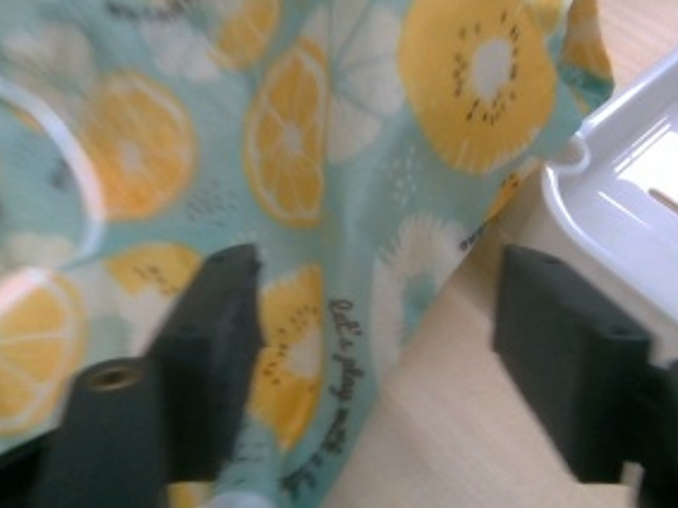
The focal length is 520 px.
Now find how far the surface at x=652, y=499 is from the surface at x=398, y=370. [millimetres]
88 millimetres

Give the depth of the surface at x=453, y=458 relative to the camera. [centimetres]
14.1 centimetres

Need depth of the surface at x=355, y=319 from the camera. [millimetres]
146 millimetres

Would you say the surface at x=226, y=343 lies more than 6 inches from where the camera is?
No

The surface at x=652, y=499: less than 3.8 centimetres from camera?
No

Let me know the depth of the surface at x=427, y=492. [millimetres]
136 millimetres

